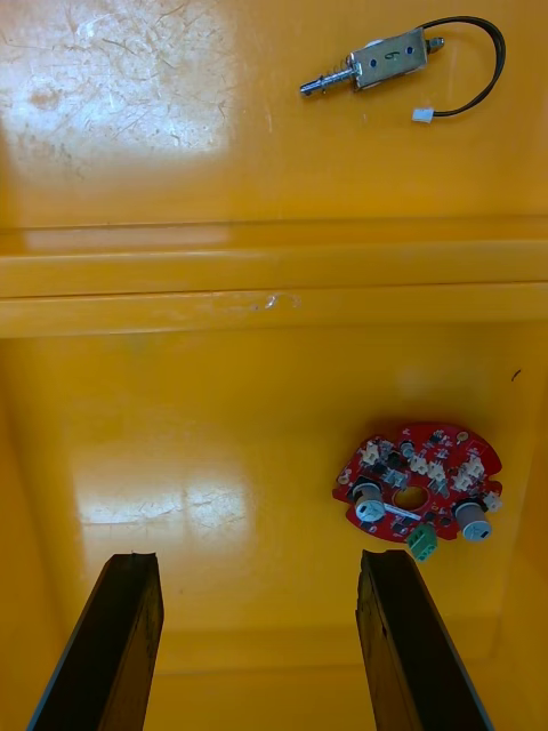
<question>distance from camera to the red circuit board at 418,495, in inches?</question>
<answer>Measured from the camera, the red circuit board at 418,495 is 10.3 in away.</answer>
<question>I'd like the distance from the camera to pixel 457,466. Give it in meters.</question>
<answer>The camera is separated from pixel 457,466 by 0.247 m.</answer>
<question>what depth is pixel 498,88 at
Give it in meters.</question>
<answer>Pixel 498,88 is at a depth of 0.197 m.</answer>
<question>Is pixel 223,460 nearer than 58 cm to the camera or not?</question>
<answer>Yes.</answer>
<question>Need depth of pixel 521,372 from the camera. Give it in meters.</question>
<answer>The camera sees pixel 521,372 at a depth of 0.243 m.</answer>
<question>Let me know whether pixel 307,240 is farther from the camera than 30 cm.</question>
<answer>No.</answer>
